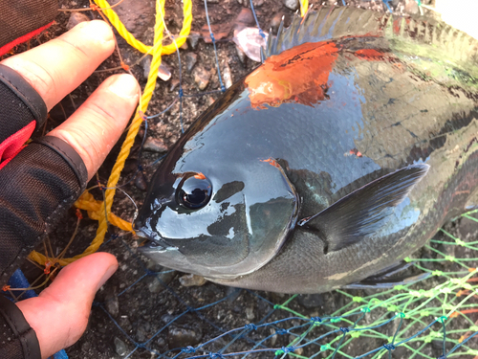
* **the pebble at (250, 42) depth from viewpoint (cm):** 20.6
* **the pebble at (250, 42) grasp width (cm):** 1.4
